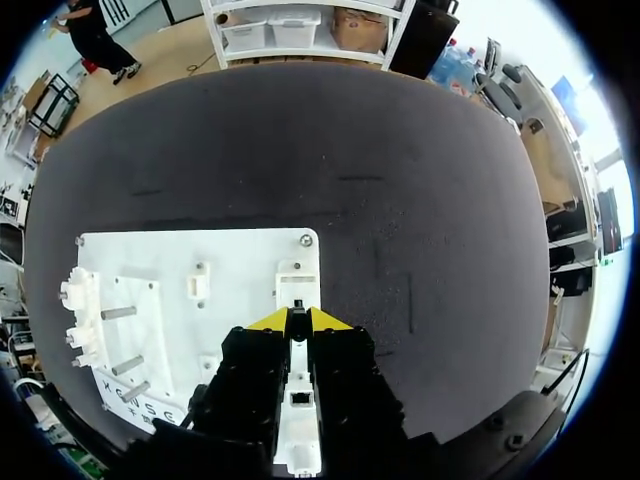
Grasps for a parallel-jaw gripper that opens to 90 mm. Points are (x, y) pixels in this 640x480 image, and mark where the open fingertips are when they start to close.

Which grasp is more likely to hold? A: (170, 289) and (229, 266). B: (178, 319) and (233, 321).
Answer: A

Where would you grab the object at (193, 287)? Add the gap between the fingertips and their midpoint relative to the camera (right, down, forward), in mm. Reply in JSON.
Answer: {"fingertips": [[182, 283], [219, 287]], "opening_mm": 34, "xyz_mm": [-85, 41, 148]}

